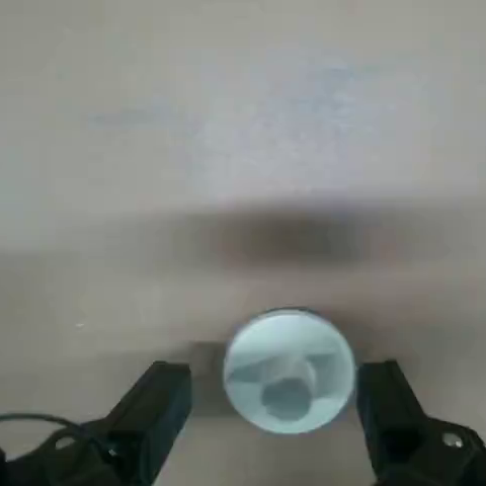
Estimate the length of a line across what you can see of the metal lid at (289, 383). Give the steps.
Actual span ≈ 5.9 cm
Opposite edges: (289, 309), (289, 433)
Apparent span = 433 - 309 = 124 px
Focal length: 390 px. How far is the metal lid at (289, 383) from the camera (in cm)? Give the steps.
Distance = focal length × actual span / apparent span = 390 × 5.9 / 124 = 18.6 cm
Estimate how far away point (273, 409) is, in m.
0.18
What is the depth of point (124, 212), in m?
0.18
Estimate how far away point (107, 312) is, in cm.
18.4
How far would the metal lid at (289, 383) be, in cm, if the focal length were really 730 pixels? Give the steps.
Distance = focal length × actual span / apparent span = 730 × 5.9 / 124 = 34.7 cm
